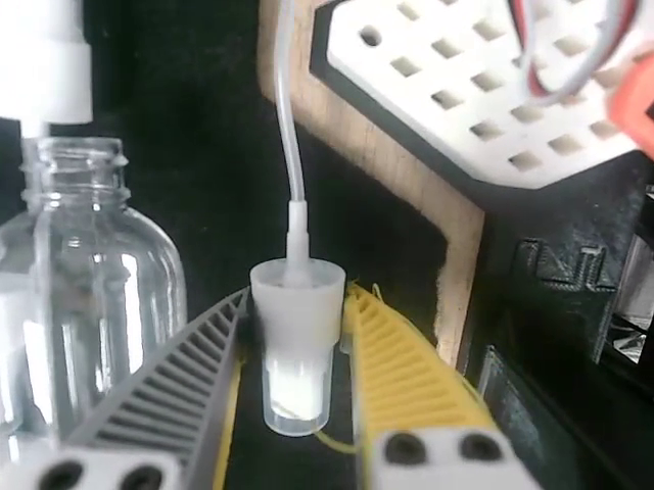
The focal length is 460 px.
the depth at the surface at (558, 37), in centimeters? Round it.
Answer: 10cm
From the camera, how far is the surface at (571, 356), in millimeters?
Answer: 131mm
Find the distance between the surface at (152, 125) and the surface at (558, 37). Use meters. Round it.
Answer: 0.10m
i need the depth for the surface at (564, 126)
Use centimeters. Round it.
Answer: 10cm
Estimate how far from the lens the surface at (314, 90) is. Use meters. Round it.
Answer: 0.12m
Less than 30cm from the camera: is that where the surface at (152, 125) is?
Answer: yes
